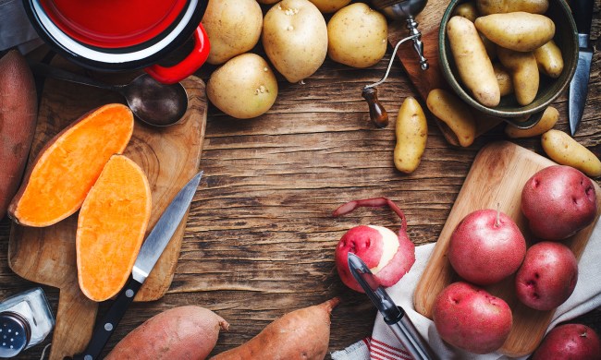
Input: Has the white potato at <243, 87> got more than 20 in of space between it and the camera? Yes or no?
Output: Yes.
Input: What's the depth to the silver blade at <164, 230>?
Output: About 84.6 cm.
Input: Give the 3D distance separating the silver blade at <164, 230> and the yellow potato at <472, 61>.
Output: About 35.4 cm.
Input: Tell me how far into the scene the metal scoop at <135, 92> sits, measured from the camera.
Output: About 83.8 cm.
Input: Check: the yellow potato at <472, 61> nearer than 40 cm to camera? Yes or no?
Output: No.
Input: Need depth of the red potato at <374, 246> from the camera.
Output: About 83.4 cm.
